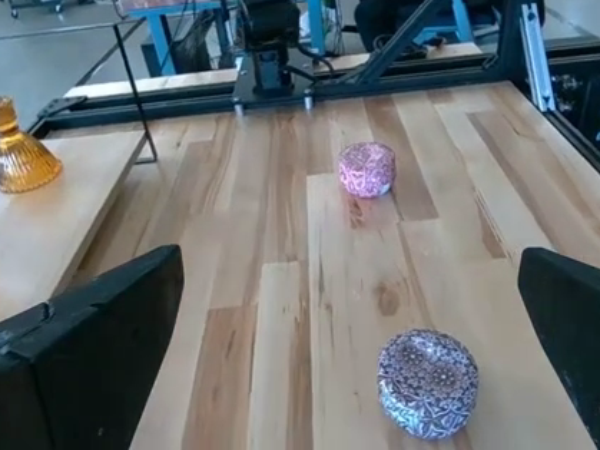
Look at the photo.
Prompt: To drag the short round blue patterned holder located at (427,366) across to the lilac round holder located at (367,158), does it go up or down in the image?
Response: up

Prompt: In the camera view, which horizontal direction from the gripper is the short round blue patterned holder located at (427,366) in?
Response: right

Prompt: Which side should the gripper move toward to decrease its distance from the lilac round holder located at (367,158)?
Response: right

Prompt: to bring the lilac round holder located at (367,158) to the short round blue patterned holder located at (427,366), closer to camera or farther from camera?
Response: closer

